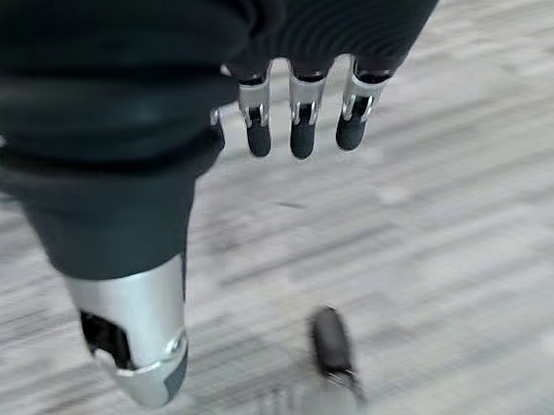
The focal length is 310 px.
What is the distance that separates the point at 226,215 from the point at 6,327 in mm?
454

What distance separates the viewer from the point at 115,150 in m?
0.048

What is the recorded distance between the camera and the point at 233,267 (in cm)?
61.4

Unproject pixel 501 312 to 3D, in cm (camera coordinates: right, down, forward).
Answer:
(41.7, 19.7, 57.4)

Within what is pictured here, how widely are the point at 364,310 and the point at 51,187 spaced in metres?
0.602

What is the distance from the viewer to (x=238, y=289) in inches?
23.51

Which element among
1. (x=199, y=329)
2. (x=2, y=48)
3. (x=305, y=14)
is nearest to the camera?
(x=2, y=48)

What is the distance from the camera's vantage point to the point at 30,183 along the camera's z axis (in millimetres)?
48

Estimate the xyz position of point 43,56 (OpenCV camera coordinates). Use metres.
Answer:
(-0.030, -0.020, 0.041)

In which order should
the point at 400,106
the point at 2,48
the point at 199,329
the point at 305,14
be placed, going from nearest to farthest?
the point at 2,48
the point at 305,14
the point at 199,329
the point at 400,106

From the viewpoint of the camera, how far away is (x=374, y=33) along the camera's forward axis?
7.0cm

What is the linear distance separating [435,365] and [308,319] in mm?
232

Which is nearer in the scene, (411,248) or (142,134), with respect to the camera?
(142,134)

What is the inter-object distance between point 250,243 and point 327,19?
586mm

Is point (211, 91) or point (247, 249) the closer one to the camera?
point (211, 91)

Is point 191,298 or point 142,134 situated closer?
point 142,134

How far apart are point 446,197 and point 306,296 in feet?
1.209

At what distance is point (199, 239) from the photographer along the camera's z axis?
64.0cm

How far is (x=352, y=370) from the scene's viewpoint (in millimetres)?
522

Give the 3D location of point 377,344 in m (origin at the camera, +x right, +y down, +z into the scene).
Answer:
(0.183, 0.249, 0.553)

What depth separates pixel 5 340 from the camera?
1.783ft

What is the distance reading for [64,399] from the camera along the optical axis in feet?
1.656

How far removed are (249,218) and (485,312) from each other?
1.600 ft
